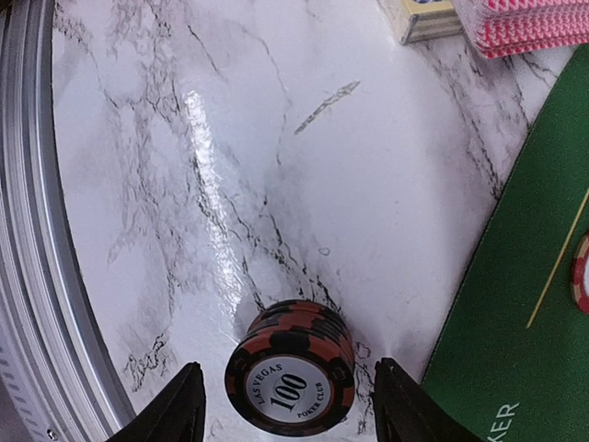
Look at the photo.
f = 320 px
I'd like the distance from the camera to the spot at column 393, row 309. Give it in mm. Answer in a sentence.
The range from the camera to the spot at column 393, row 309 is 105 mm.
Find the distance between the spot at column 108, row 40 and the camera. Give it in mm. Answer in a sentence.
From where the picture was taken, the spot at column 108, row 40 is about 111 mm away.
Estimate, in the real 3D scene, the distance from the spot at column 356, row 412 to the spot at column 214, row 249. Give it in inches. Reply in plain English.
Straight-line distance, the spot at column 356, row 412 to the spot at column 214, row 249: 3.4 in.
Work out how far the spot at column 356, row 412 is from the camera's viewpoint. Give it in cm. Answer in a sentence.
The spot at column 356, row 412 appears at a camera distance of 11.0 cm.
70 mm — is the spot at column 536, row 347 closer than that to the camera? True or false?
False.
